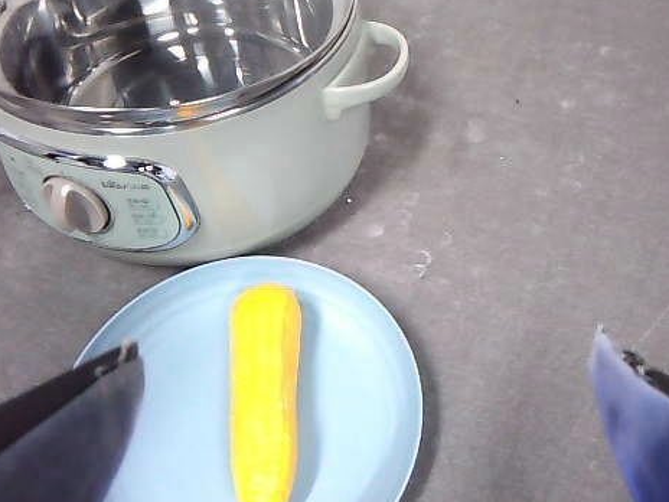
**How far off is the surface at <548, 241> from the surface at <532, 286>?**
40 mm

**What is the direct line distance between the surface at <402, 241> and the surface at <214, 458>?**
185 mm

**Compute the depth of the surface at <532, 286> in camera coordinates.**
419 mm

